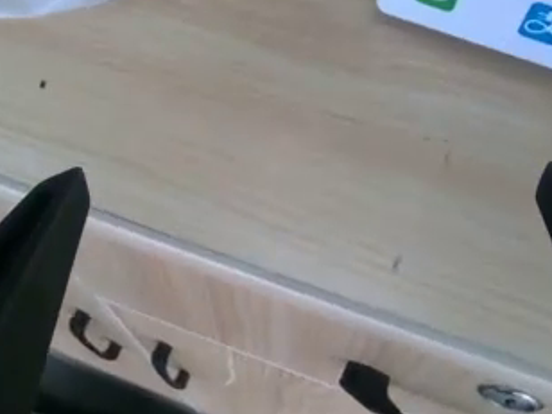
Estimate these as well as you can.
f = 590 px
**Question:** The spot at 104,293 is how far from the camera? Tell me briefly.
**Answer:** The z-distance from the camera to the spot at 104,293 is 30.9 cm.

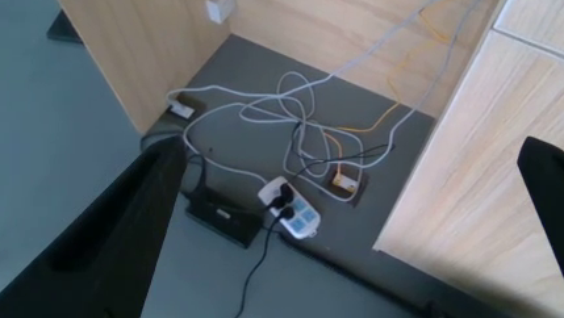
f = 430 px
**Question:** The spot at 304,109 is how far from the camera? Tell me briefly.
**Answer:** The z-distance from the camera to the spot at 304,109 is 121.4 cm.

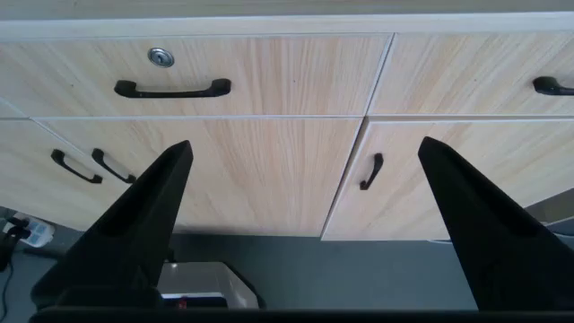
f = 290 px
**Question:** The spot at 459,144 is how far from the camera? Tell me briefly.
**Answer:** The z-distance from the camera to the spot at 459,144 is 44.8 cm.

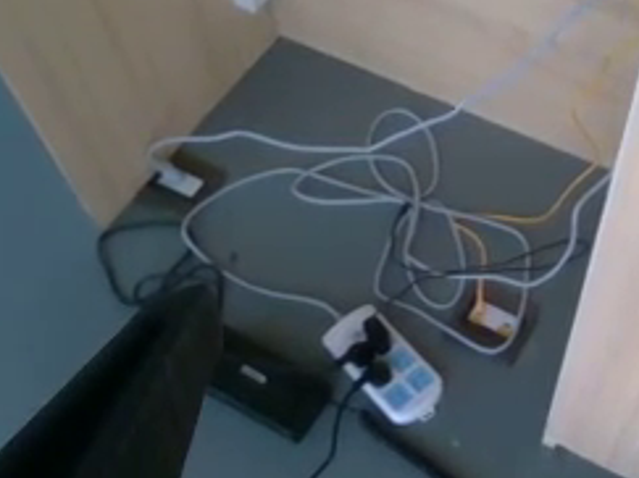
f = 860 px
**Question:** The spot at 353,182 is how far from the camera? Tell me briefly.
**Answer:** The z-distance from the camera to the spot at 353,182 is 127.5 cm.

